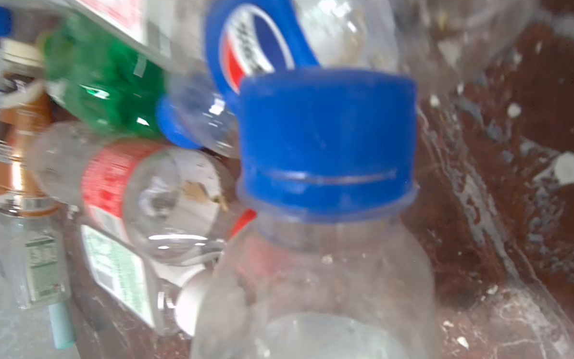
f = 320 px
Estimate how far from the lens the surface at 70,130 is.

24.8 centimeters

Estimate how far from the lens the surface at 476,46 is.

11.0 centimeters

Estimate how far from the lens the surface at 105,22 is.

18.3 centimeters

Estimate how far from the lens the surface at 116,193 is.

17.8 centimeters

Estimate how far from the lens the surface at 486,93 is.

10.9 centimeters

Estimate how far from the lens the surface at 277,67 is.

9.8 centimeters

